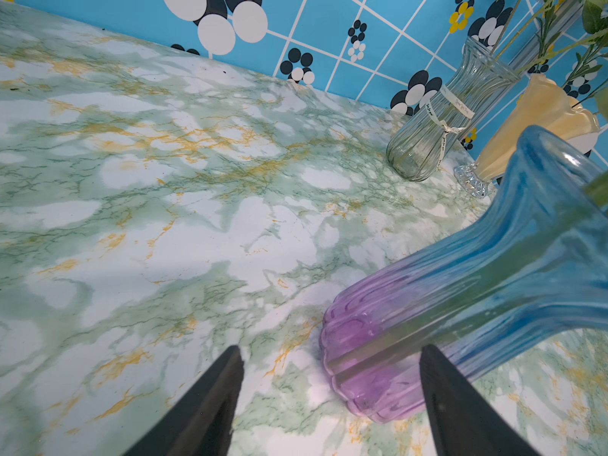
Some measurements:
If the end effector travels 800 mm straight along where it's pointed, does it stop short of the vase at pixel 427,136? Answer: no
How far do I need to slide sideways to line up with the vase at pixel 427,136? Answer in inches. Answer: Approximately 6.9 in right.
